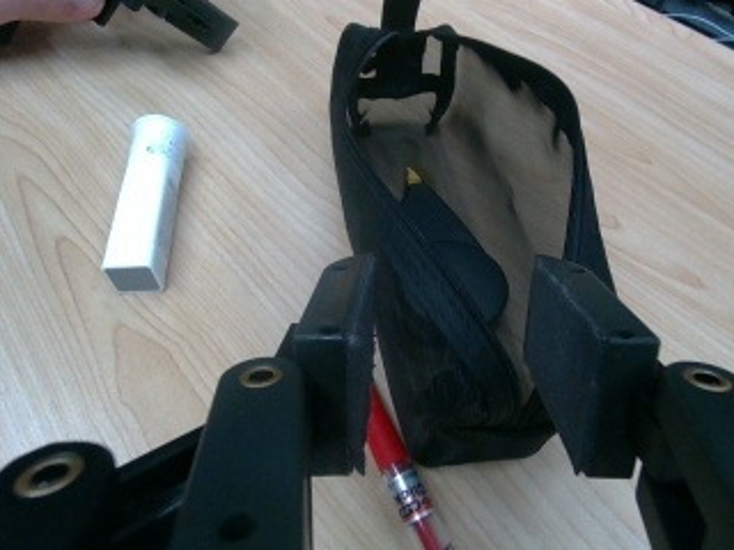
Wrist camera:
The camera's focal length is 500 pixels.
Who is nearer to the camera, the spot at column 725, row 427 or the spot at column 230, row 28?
spot at column 725, row 427

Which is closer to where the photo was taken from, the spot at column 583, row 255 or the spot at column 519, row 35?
spot at column 583, row 255

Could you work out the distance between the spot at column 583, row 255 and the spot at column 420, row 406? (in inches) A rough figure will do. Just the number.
3

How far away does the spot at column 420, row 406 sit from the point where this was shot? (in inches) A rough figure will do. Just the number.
6

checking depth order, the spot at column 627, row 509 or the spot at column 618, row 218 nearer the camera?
spot at column 627, row 509

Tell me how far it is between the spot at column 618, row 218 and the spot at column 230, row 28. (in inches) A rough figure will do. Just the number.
10

